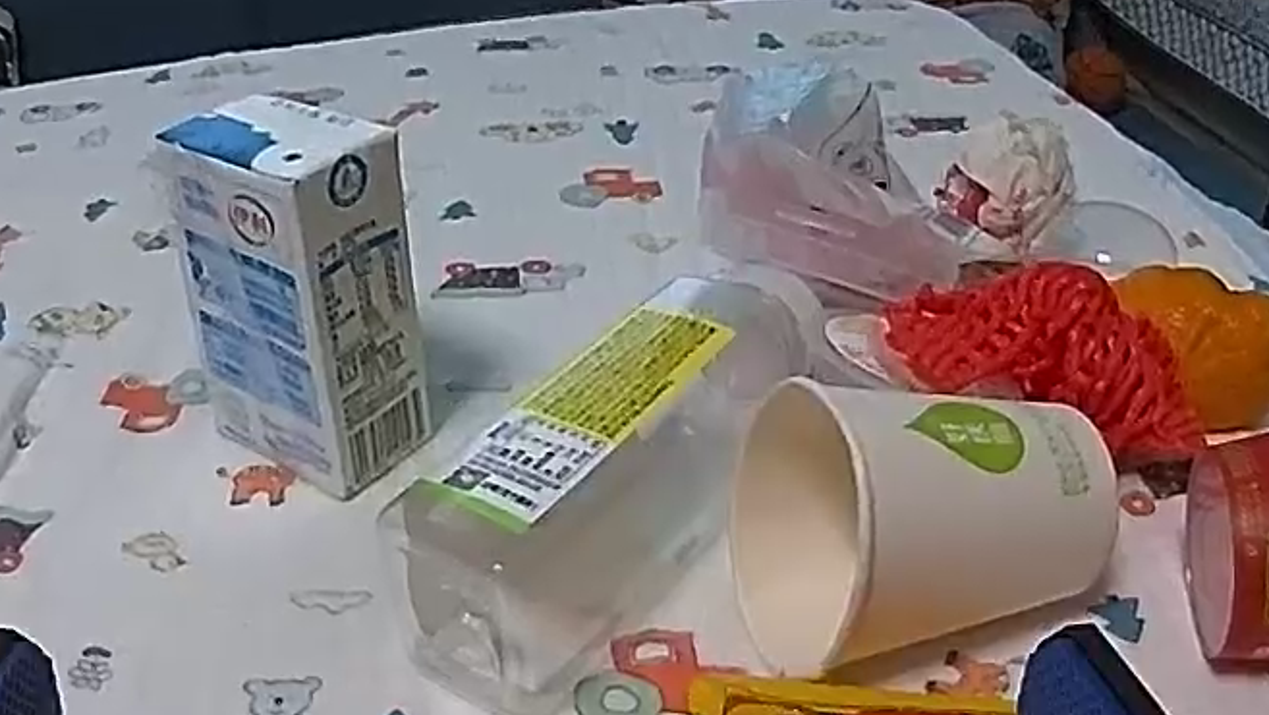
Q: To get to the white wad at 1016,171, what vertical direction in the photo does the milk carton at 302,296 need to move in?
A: Up
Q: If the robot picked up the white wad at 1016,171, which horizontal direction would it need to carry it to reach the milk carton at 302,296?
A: Left
